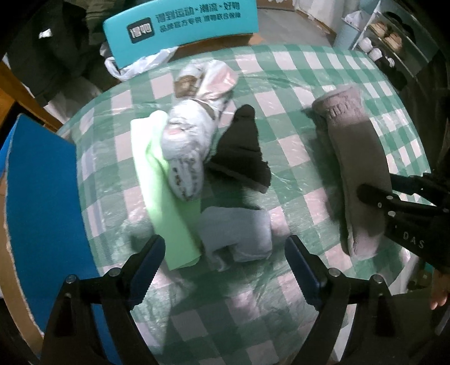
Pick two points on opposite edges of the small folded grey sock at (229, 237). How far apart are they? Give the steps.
Actual size ≈ 5.7 cm
Edges: (201, 240), (271, 233)
Apparent size = sqrt((271 - 201)^2 + (240 - 233)^2) = 70 px
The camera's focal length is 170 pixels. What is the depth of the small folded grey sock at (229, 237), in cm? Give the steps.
Distance = focal length * actual size / apparent size = 170 * 5.7 / 70 = 13.8 cm
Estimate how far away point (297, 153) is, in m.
0.18
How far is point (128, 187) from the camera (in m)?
0.16
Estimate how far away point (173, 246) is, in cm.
14.5
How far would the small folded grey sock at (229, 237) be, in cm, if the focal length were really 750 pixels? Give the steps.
Distance = focal length * actual size / apparent size = 750 * 5.7 / 70 = 61.1 cm
